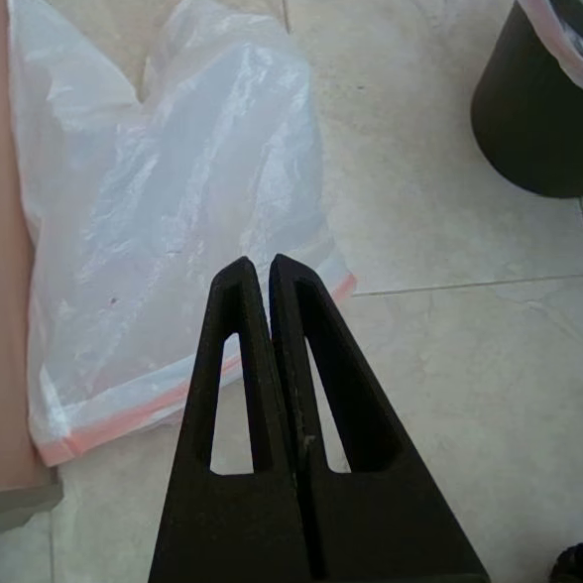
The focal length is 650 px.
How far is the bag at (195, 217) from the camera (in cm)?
59.9
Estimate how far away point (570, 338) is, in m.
0.695
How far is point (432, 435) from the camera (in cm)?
67.3
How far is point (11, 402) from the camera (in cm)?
53.0
